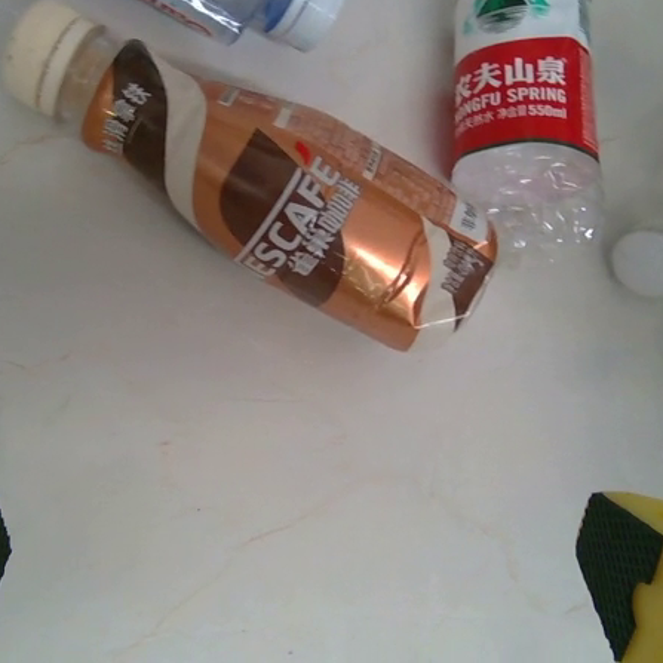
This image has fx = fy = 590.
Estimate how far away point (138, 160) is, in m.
0.180
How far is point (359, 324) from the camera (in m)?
0.196
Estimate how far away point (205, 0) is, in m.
0.201
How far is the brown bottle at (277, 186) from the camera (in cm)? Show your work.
Physical size: about 16.1 cm
Edges: (12, 35), (475, 300)
Apparent size = sqrt((475 - 12)^2 + (300 - 35)^2) = 533 px
Distance = focal length * physical size / apparent size = 590 * 16.1 / 533 = 17.8 cm
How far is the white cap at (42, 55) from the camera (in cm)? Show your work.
Physical size: about 3.1 cm
Edges: (19, 99), (68, 7)
Apparent size = sqrt((68 - 19)^2 + (99 - 7)^2) = 104 px
Distance = focal length * physical size / apparent size = 590 * 3.1 / 104 = 17.6 cm
